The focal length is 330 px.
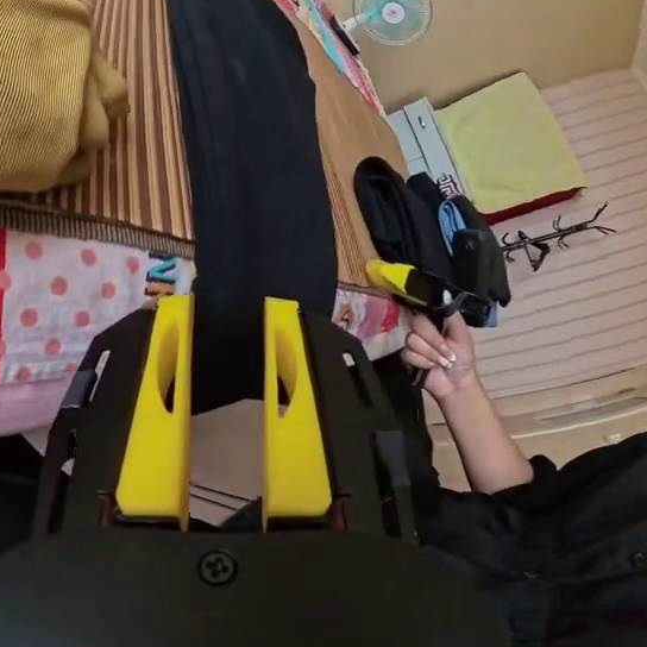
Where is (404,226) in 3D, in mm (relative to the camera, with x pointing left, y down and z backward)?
(-177, -199, -693)

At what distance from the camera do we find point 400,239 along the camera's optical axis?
0.68m

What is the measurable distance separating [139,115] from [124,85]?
0.06 meters

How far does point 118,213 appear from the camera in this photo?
0.18m

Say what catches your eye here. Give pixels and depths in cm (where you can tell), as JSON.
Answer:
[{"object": "black jeans", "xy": [240, 117]}, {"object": "bamboo mat", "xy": [133, 57], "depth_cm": 20.5}]

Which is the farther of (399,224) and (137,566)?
(399,224)

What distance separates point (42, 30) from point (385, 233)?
2.079 ft

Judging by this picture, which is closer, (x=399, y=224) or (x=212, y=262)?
(x=212, y=262)

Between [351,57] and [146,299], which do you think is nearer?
[146,299]

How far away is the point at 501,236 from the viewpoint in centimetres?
262.0

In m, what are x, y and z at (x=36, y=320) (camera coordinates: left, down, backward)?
(0.154, 0.000, -0.136)

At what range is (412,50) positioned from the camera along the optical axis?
1.85 metres

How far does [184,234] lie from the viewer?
23.3 cm

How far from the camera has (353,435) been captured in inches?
3.16

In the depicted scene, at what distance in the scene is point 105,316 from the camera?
0.585 ft

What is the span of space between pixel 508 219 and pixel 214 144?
296.4 cm

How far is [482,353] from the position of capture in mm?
2884

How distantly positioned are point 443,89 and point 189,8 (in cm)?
277.1
